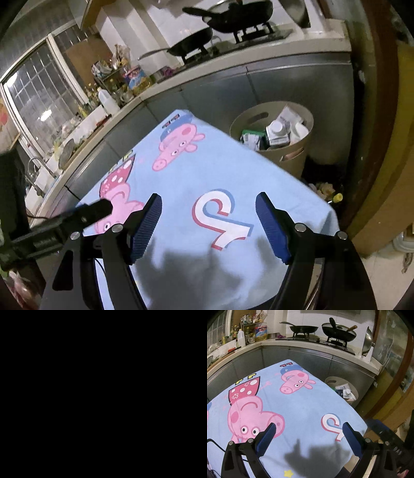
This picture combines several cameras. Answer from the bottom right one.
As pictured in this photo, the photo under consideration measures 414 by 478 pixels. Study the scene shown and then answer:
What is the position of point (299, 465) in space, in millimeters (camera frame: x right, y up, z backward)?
(-29, -189, -152)

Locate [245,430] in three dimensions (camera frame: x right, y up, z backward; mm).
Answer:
(-212, -115, -178)

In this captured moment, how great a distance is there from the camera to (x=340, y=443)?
0.212 metres

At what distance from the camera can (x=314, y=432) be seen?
22.7cm

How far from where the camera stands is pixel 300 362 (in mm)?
663

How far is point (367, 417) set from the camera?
460 millimetres

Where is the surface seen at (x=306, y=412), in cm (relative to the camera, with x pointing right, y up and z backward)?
(-1.2, -6.3, -27.1)

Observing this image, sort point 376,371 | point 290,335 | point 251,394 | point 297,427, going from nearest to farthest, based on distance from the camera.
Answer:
point 297,427 → point 251,394 → point 376,371 → point 290,335

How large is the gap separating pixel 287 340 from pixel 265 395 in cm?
59.1

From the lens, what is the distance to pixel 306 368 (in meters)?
0.679

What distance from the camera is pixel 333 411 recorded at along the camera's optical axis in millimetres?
291

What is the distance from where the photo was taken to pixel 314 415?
0.269 metres

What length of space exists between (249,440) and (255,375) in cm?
43.2

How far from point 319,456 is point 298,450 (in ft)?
0.212

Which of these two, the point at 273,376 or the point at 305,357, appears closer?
the point at 273,376

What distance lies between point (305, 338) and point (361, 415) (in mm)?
859

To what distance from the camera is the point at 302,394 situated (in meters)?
0.321

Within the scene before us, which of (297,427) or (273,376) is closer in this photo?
(297,427)

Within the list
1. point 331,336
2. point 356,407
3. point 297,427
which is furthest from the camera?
point 356,407

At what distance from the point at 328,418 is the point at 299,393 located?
146mm

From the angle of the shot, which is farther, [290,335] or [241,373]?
[290,335]

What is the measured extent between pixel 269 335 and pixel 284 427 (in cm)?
121.7

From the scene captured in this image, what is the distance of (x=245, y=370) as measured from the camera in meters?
0.610
